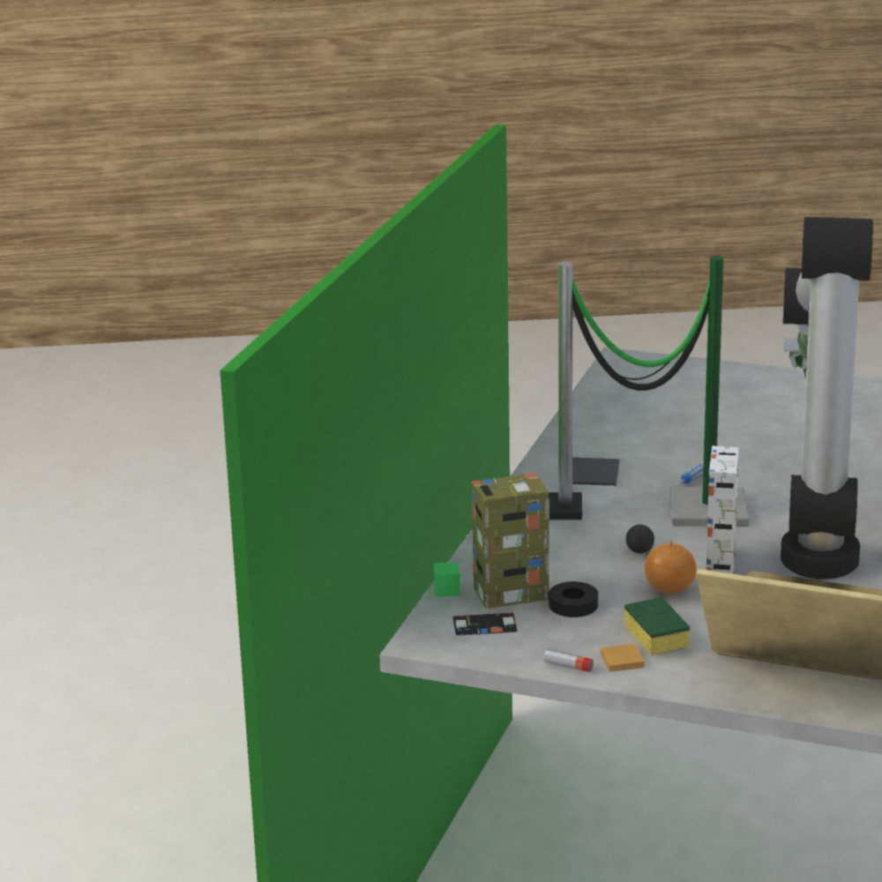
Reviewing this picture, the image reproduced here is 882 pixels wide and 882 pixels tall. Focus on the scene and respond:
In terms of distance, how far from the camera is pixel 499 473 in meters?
3.991

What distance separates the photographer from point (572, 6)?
587.3 centimetres

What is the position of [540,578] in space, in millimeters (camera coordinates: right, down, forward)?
(140, 194, 3004)

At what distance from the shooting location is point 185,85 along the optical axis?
5870 mm

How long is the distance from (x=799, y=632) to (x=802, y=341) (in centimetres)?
71.4

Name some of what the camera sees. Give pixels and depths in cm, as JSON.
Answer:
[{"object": "screwdriver", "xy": [691, 474], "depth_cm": 334.5}]

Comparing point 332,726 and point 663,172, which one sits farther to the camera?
point 663,172

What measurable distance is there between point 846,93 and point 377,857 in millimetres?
3244

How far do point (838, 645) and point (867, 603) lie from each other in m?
0.130

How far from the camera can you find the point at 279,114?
19.448ft

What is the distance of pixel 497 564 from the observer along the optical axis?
2.977 m

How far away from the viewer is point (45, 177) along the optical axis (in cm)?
594.5

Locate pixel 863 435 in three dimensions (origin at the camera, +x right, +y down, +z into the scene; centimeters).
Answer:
(69.5, -0.9, 349.9)

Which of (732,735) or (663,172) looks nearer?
(732,735)

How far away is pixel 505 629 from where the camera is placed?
294.8 cm

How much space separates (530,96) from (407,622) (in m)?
3.248

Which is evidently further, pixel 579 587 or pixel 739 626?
pixel 579 587

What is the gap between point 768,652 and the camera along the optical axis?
2.831 meters
